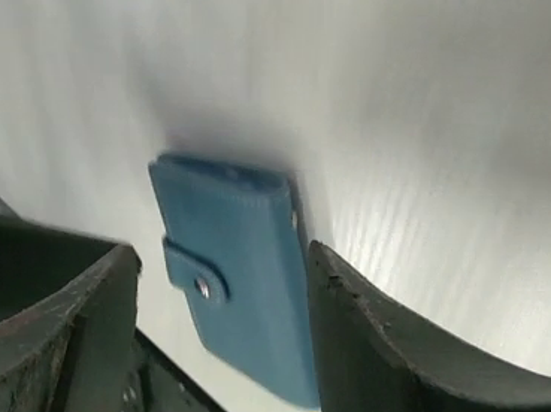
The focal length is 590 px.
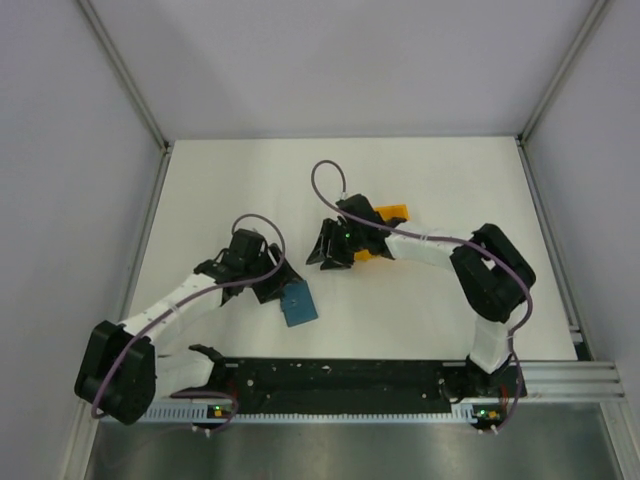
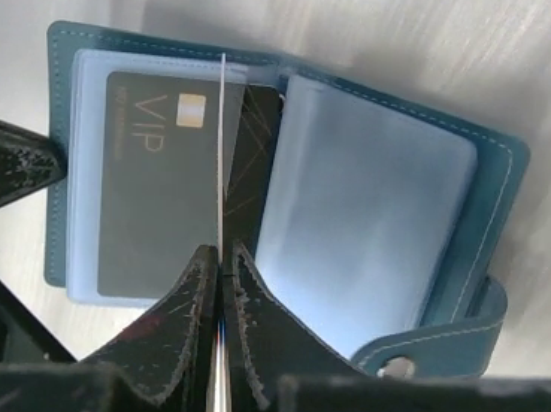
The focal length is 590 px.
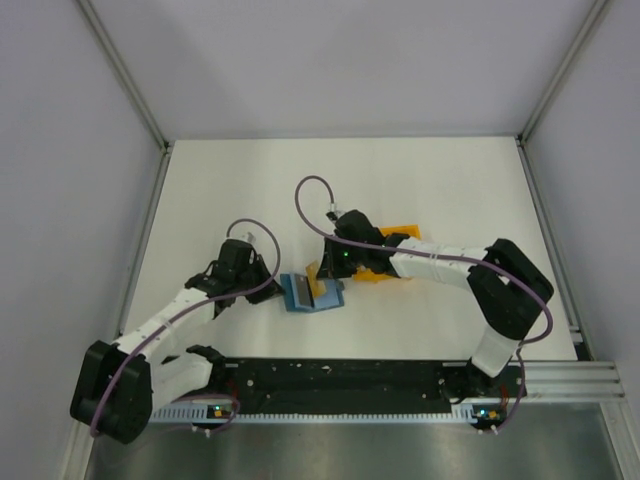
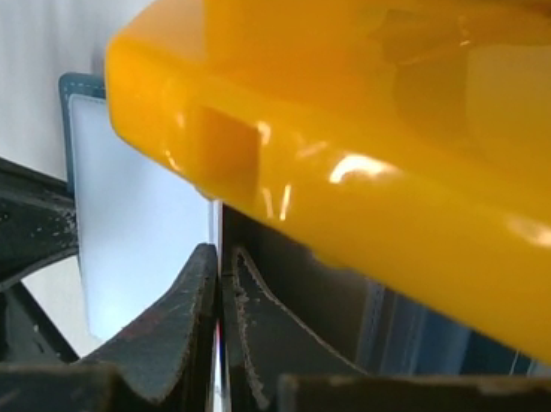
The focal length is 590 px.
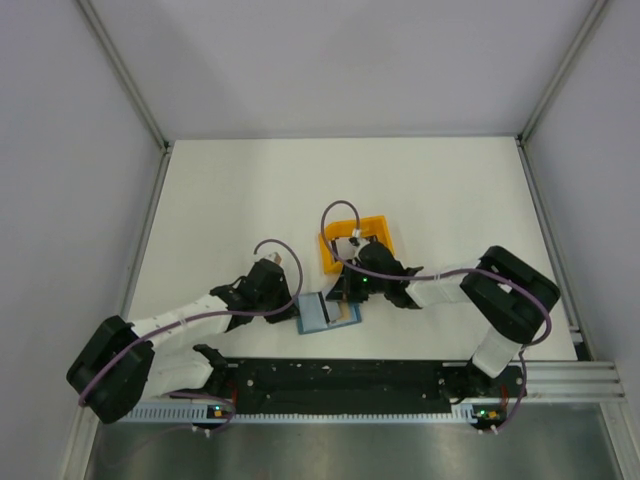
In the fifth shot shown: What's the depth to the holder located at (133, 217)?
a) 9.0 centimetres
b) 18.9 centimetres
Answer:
b)
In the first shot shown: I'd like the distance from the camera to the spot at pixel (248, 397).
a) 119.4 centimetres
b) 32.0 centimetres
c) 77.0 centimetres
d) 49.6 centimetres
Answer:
b)
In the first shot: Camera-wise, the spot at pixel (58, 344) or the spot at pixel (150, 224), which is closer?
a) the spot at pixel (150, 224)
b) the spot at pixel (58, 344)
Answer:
b)
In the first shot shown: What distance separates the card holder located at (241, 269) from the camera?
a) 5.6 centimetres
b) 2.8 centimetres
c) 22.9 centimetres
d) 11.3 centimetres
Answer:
c)
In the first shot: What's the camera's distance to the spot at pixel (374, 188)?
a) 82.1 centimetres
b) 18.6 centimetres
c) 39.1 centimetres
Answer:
b)
